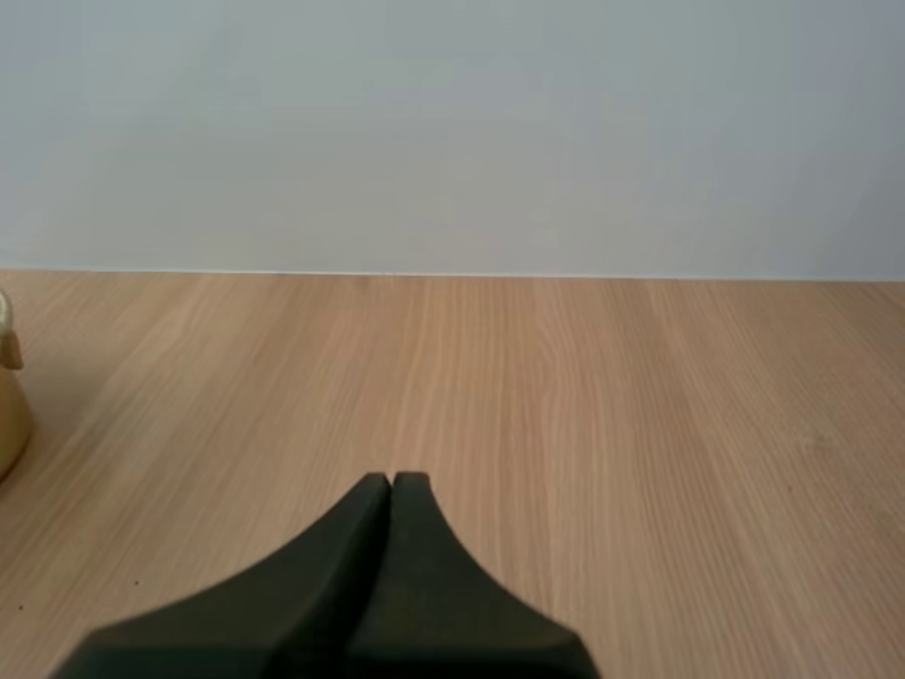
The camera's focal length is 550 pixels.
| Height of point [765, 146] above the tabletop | 10.0cm |
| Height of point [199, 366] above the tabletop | 0.0cm |
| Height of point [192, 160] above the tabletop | 9.3cm |
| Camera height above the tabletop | 21.7cm |
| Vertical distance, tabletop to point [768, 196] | 6.6cm |
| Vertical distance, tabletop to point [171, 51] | 16.3cm |
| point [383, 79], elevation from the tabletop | 14.3cm |
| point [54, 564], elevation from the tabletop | 0.0cm |
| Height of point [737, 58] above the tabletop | 15.3cm |
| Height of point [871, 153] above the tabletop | 9.5cm |
